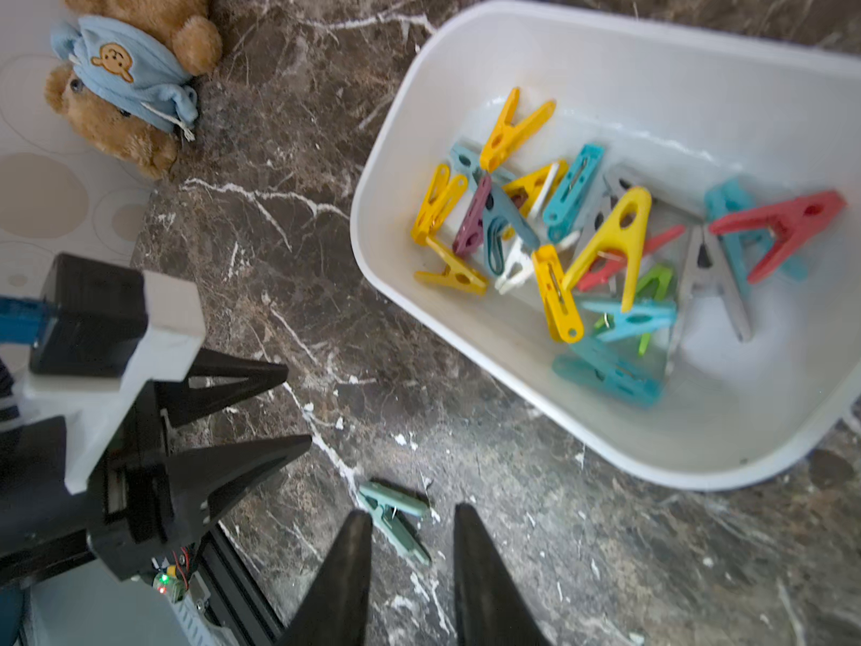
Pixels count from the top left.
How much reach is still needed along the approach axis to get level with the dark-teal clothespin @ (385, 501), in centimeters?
approximately 12.6 cm
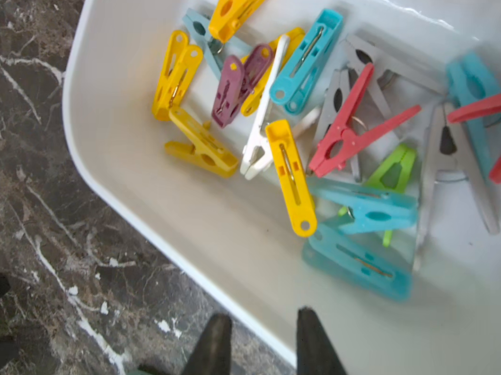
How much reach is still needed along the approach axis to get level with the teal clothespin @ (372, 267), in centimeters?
approximately 5.6 cm
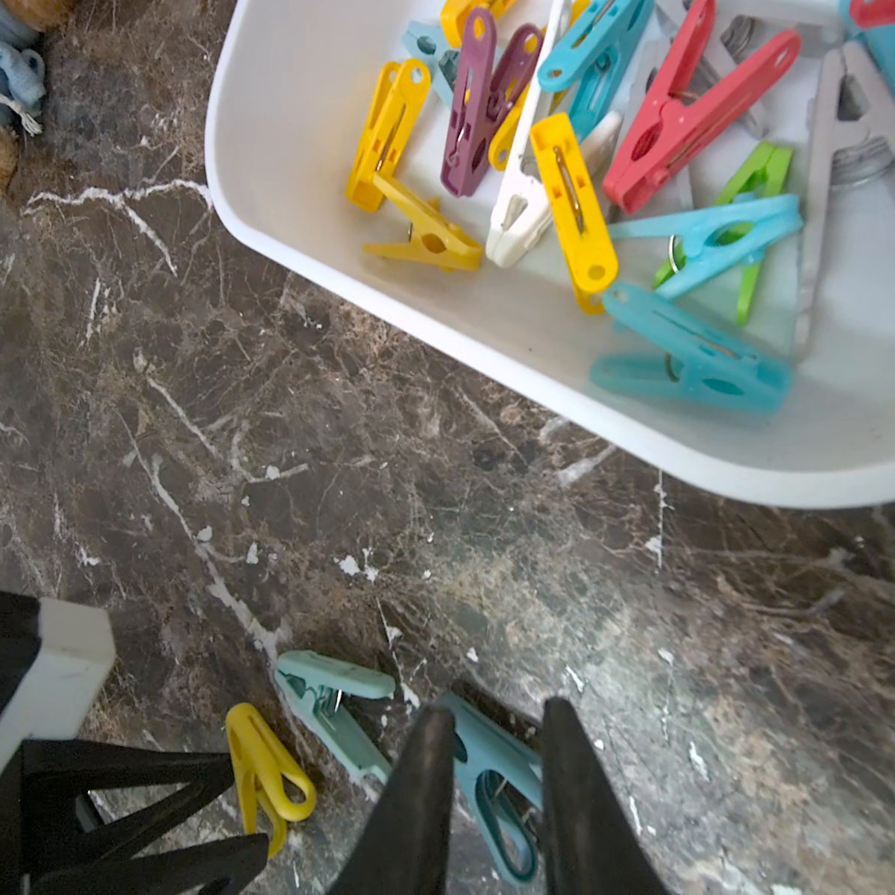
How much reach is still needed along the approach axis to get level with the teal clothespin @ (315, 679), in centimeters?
approximately 7.9 cm
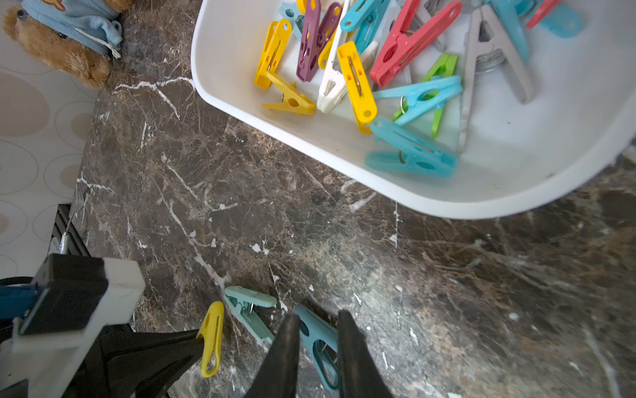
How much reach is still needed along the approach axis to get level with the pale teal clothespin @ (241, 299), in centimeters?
approximately 8.0 cm
